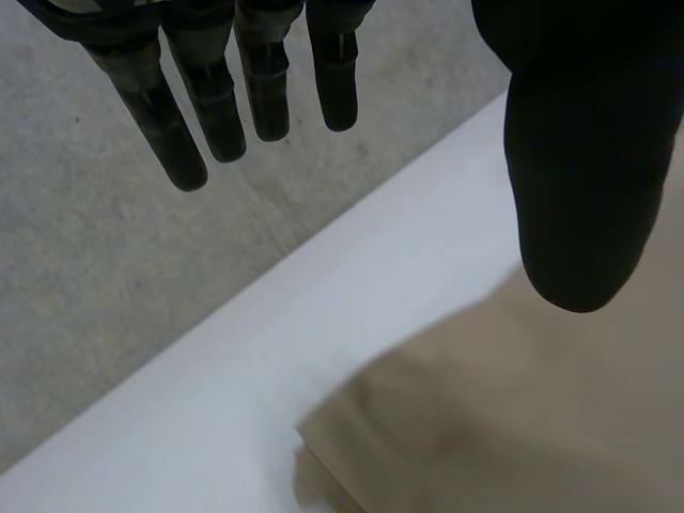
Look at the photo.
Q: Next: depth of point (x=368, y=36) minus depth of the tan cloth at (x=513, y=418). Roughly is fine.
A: It's 0.48 m deeper.
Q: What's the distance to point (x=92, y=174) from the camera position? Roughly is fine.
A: Estimated at 0.55 m.
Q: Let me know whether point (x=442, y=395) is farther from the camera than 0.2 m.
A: Yes.
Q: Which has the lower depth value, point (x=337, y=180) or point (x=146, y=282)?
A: Closer: point (x=146, y=282)
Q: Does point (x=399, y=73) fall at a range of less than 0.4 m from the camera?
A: No.
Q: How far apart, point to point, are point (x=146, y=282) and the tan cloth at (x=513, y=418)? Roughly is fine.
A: Close to 0.53 m.
